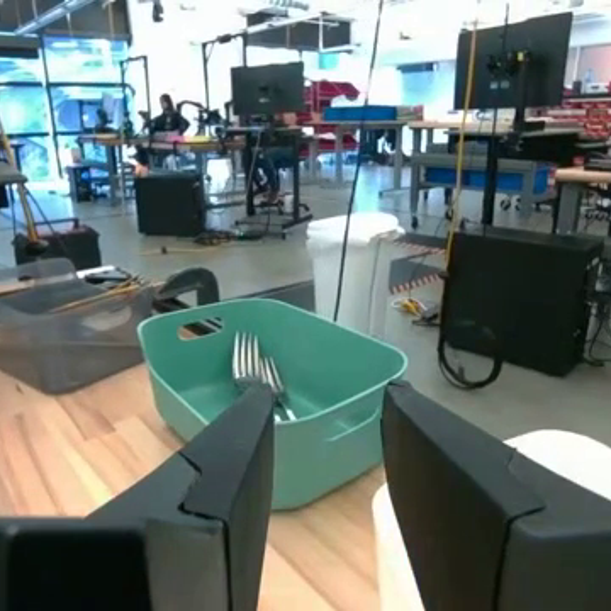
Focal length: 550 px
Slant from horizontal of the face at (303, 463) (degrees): 78
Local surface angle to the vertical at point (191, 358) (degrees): 8
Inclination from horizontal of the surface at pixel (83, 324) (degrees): 90
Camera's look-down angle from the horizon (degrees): 20
